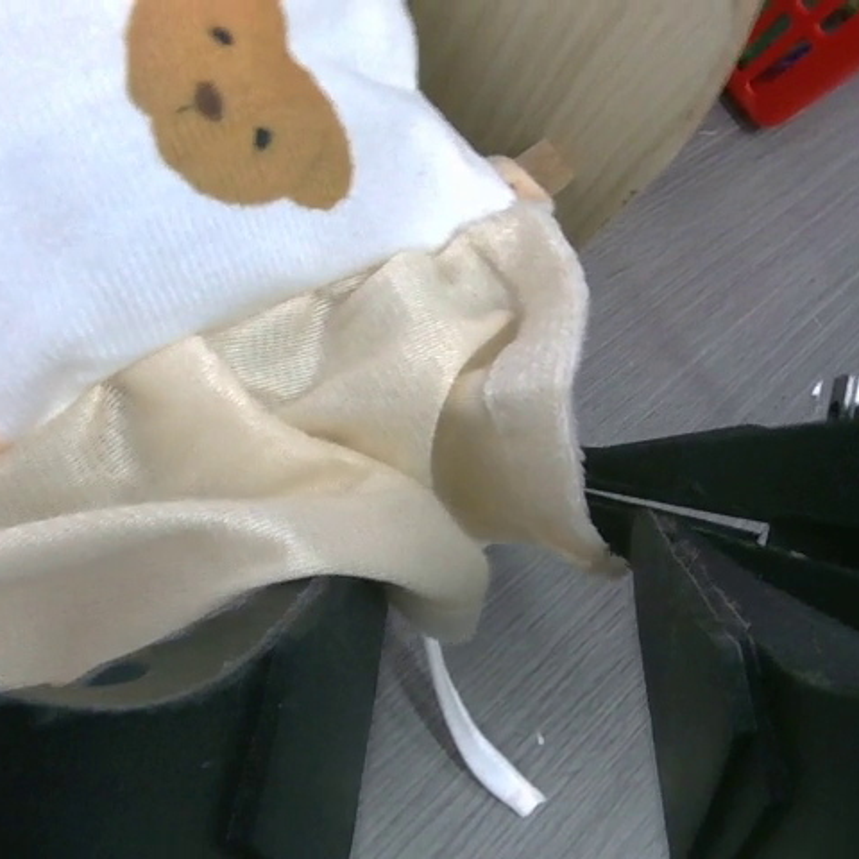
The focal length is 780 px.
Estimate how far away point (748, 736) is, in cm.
7.2
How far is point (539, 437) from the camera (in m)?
0.130
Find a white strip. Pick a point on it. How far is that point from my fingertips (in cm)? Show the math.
Where the fingertips would meet: at (521, 527), depth ≈ 14.9 cm
White strip: at (493, 770), depth ≈ 26.4 cm
Ahead = object depth - fingertip depth = 26.4 - 14.9 = 11.5 cm
Right of the fingertips ≈ -1.2 cm
Down from the fingertips ≈ 9.8 cm
Total distance = sqrt(ahead^2 + right^2 + down^2) = sqrt(11.5^2 + (-1.2)^2 + 9.8^2) = 15.2 cm
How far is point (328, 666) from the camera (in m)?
0.094
